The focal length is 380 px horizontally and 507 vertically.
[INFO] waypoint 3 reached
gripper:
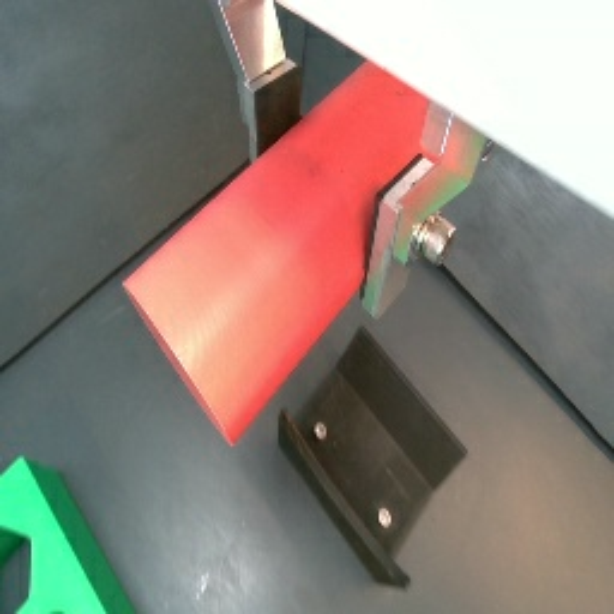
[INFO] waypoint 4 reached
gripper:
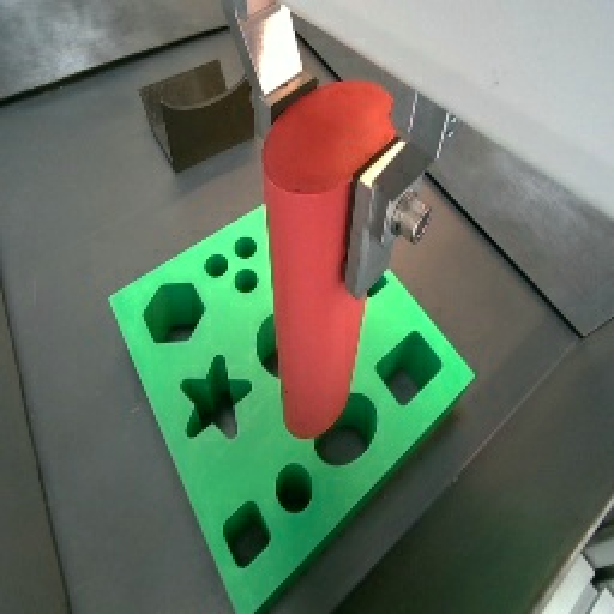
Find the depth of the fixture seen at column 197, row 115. About 45.8 centimeters.
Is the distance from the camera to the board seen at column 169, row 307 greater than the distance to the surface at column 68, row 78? No.
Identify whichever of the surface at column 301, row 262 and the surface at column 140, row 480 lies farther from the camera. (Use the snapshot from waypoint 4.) The surface at column 140, row 480.
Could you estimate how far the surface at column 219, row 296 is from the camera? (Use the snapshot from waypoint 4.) About 33.9 centimeters.
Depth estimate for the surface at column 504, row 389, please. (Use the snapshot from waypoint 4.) About 36.6 centimeters.
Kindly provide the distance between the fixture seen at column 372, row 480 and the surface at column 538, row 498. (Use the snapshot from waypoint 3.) About 15.3 centimeters.
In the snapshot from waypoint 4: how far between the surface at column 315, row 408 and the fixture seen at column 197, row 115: About 36.0 centimeters.
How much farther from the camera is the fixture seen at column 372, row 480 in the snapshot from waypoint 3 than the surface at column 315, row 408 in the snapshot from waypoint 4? 12.0 centimeters.
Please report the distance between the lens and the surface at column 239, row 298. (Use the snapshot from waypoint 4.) About 33.8 centimeters.
